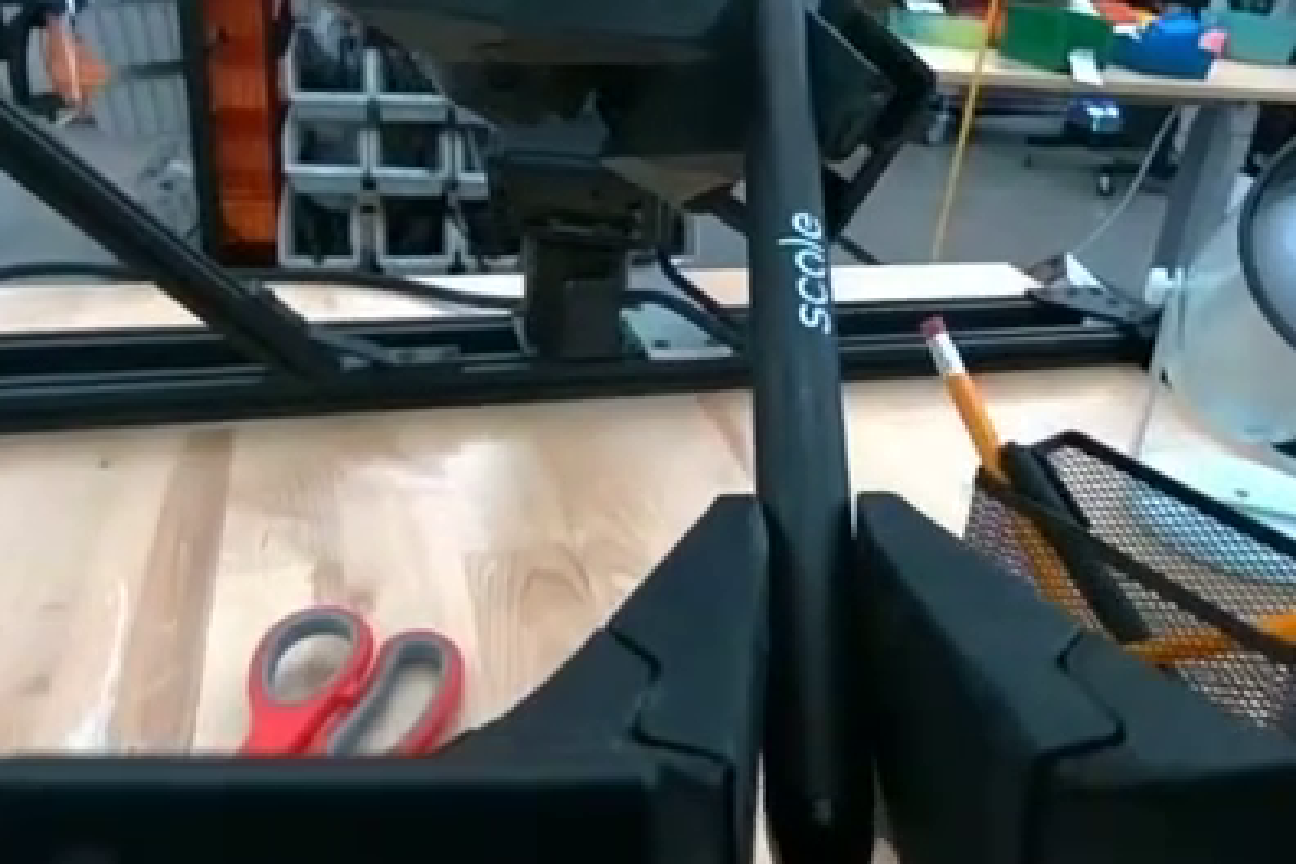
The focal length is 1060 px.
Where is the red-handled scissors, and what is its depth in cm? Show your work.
Location: (319, 724)
Edges: (247, 680), (463, 680)
Size in the image = 463 - 247 = 216 px
Real size ~ 6.8 cm
Depth = focal length * real size / size in the image = 1060 * 6.8 / 216 = 33.4 cm
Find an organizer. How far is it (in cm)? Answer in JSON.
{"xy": [1271, 679], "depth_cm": 27.3}
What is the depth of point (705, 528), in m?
0.10
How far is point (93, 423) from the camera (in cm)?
48.5
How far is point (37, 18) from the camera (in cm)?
322.9
